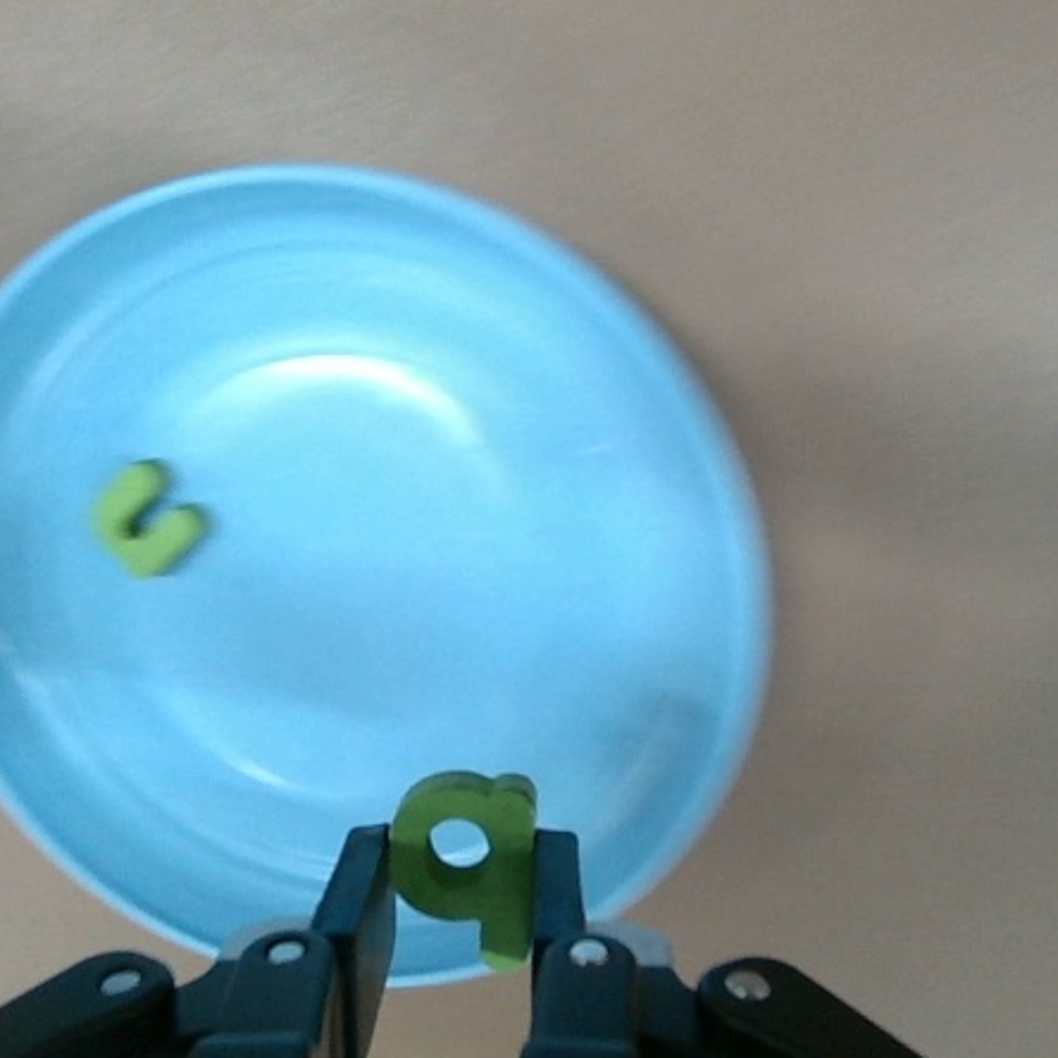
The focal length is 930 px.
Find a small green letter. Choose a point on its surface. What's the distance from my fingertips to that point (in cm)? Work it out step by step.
Where the fingertips would meet: at (459, 917), depth ≈ 16.4 cm
Small green letter: at (492, 892), depth ≈ 14.9 cm
Ahead = object depth − fingertip depth = 14.9 − 16.4 = -1.5 cm
Right of the fingertips ≈ 0.6 cm
Down from the fingertips ≈ -1.0 cm
Distance = √(ahead² + right² + down²) = √((-1.5)² + 0.6² + (-1.0)²) = 1.9 cm
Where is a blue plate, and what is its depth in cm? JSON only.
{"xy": [475, 556], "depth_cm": 22.7}
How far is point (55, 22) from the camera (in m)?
0.205
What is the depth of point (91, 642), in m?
0.243
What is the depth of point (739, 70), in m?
0.195
